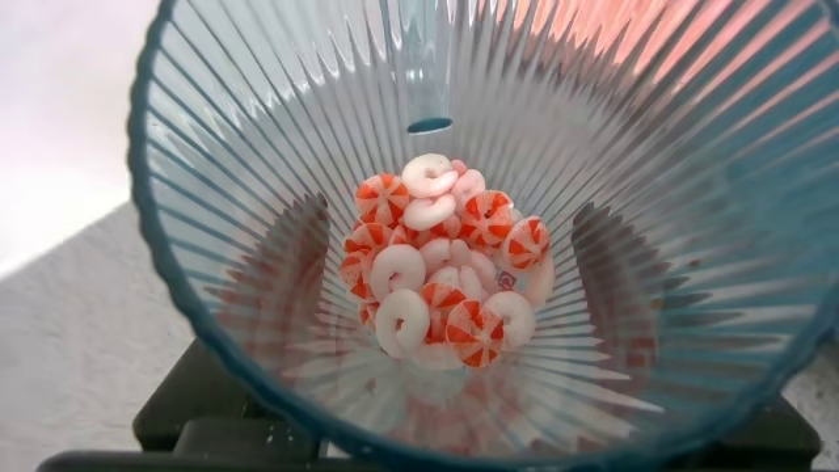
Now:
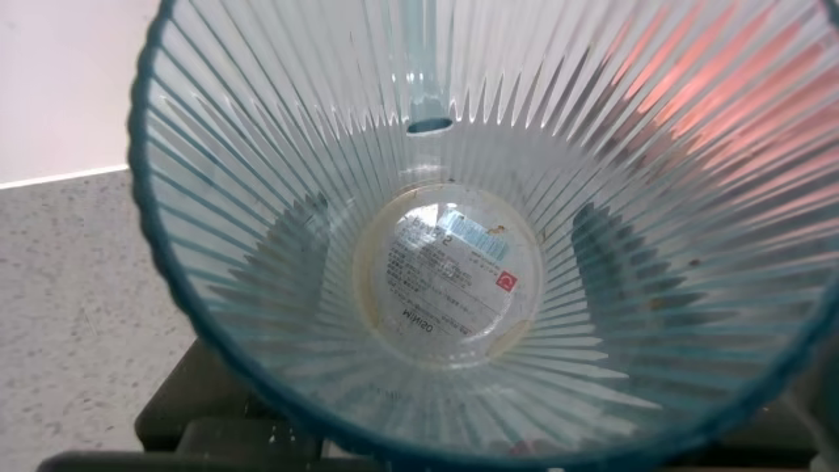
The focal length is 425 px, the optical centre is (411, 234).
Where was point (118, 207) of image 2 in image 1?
[93, 260]
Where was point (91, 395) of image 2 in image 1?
[113, 422]
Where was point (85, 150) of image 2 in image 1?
[48, 220]
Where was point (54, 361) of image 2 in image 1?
[81, 402]
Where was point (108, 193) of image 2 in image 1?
[82, 250]
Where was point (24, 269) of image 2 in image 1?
[41, 334]
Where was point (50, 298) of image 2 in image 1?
[65, 352]
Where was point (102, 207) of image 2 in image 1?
[82, 264]
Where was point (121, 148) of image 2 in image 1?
[76, 208]
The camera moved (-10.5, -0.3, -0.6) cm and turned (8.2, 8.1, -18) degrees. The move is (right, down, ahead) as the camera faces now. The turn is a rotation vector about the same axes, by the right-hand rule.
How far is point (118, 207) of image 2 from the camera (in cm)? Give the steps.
In image 1: (93, 260)
Lens distortion: small
Corrected for the turn = (93, 260) rotated by (-8.2, -8.1, 18) degrees = (-14, 204)
Parallax in x = -14 - 118 = -132 px
Pixels from centre = -14 - 411 = -425 px
Depth = (focal length * move right - pixels from centre * move ahead) / parallax = (425 * (-10.5) - (-425) * (-0.6)) / (-132) = (-4462.5 - 255) / (-132) = -4717.5 / (-132) = 35.7 cm
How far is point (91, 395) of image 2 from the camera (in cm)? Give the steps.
In image 1: (113, 422)
Lens distortion: small
Corrected for the turn = (113, 422) rotated by (-8.2, -8.1, 18) degrees = (-78, 394)
Parallax in x = -78 - 91 = -169 px
Pixels from centre = -78 - 411 = -489 px
Depth = (focal length * move right - pixels from centre * move ahead) / parallax = (425 * (-10.5) - (-489) * (-0.6)) / (-169) = (-4462.5 - 293.4) / (-169) = -4755.9 / (-169) = 28.1 cm
